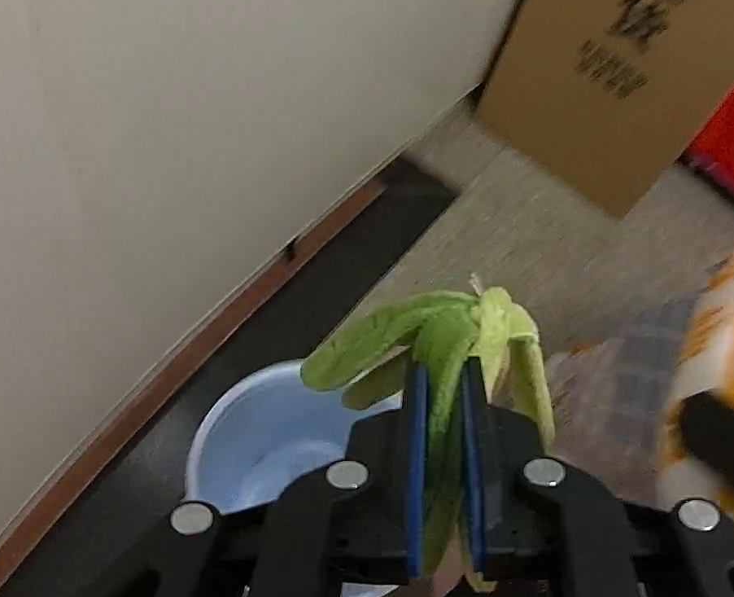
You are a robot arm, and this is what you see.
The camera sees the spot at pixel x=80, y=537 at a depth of 58.4 centimetres.
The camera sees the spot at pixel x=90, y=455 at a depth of 62.7 centimetres.
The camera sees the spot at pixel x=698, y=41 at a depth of 66.4 centimetres.
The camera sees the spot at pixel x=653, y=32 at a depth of 70.8 centimetres.
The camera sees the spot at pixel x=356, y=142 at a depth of 74.6 centimetres.
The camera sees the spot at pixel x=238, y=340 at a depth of 77.7 centimetres.
